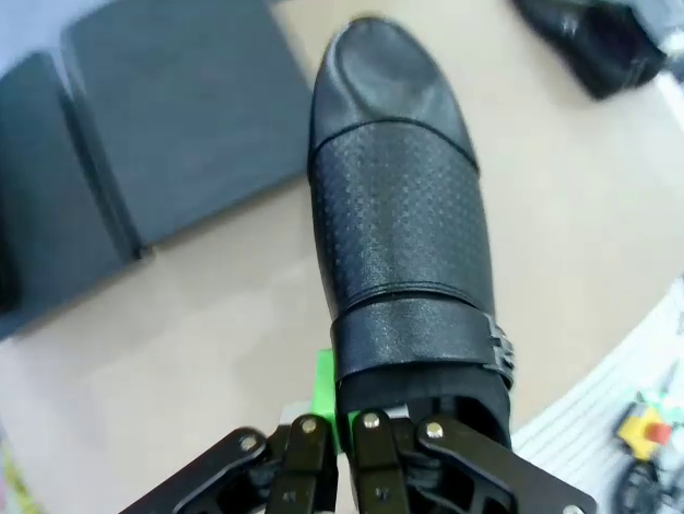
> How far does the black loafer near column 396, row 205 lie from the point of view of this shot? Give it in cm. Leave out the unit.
14.8
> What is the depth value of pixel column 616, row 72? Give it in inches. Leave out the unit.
16.5
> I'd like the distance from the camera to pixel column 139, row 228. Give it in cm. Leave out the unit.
31.5
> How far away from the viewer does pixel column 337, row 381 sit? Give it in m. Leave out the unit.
0.136
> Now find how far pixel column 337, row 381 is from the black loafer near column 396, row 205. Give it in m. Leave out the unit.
0.068
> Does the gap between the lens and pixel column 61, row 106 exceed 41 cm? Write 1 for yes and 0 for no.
0
